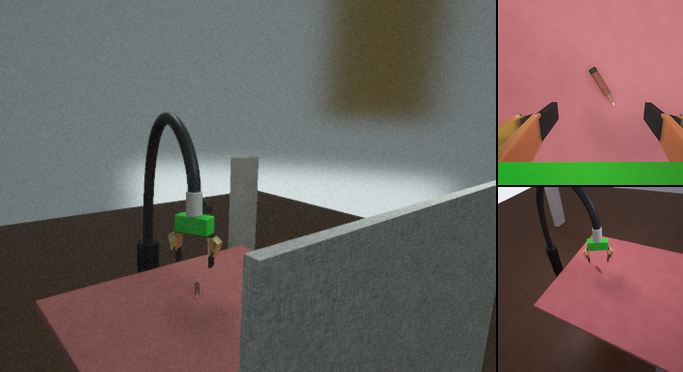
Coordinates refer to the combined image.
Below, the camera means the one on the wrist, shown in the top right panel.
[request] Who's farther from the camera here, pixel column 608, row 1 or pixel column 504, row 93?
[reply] My answer is pixel column 504, row 93.
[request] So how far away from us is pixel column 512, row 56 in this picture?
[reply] The depth is 24.4 centimetres.
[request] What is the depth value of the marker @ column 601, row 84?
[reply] I'd estimate 23.1 centimetres.
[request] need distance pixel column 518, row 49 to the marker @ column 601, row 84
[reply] Estimated: 16.2 centimetres.
